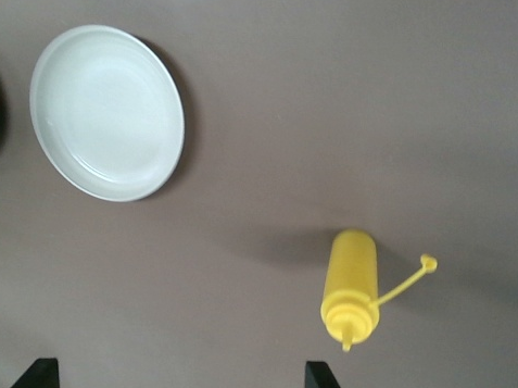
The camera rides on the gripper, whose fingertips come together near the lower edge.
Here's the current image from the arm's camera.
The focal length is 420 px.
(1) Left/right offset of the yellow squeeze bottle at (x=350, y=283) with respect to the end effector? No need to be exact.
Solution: 13 cm to the right or so.
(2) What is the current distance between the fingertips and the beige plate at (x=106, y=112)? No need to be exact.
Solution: I estimate 40 cm.
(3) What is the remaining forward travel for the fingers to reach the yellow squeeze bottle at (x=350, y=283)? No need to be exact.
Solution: Around 20 cm forward.
